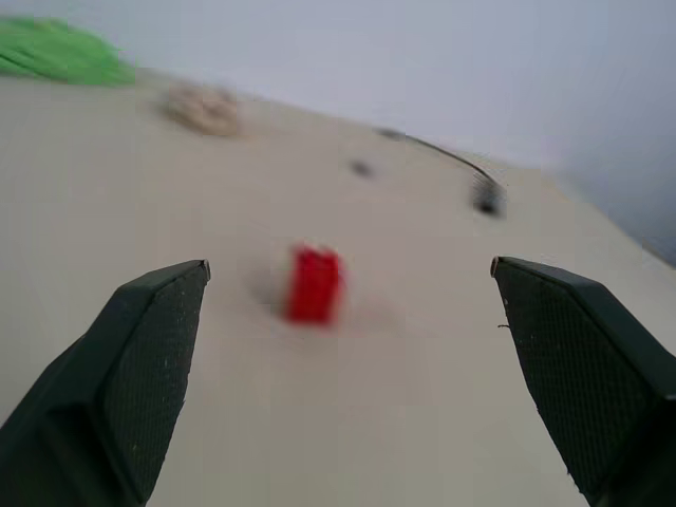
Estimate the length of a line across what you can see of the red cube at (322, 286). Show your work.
Real size ~ 3.3 cm
Opposite edges: (289, 281), (342, 290)
Apparent size = sqrt((342 - 289)**2 + (290 - 281)**2) = 54 px
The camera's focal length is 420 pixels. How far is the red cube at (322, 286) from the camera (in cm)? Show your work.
Depth = focal length * real size / apparent size = 420 * 3.3 / 54 = 25.7 cm
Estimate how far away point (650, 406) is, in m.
0.057
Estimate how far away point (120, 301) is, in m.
0.072
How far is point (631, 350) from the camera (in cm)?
6.2
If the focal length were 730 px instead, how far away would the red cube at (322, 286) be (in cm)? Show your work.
Depth = focal length * real size / apparent size = 730 * 3.3 / 54 = 44.6 cm
